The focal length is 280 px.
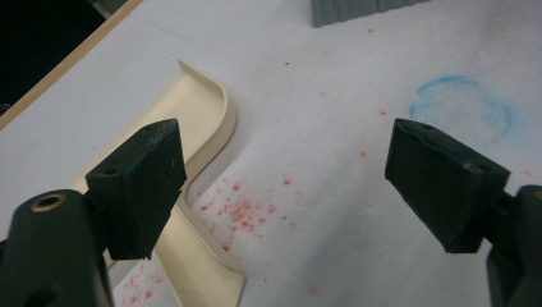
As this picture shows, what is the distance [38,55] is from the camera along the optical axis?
1392mm

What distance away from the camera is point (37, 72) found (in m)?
1.431

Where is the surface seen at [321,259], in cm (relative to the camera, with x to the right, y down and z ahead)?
(2.5, 5.1, 13.6)

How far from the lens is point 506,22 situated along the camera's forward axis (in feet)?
0.530

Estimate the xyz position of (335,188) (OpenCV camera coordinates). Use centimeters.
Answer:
(3.5, 1.9, 15.0)

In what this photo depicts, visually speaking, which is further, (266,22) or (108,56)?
(108,56)

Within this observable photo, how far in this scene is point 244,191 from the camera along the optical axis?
0.169 meters

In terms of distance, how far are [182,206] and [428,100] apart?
0.516 feet

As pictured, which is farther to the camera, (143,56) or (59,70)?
(59,70)

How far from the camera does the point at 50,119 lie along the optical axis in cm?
29.8

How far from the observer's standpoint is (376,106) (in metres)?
0.165

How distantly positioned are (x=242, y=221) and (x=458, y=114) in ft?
0.430

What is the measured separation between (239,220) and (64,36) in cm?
172.7

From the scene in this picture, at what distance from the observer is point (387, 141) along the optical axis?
15.3 cm

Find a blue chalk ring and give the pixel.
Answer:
(460,106)

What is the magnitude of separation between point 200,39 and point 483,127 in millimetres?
242

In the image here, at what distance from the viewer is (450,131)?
0.470 ft

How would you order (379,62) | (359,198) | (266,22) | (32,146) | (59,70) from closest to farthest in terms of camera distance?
(359,198) < (379,62) < (266,22) < (32,146) < (59,70)
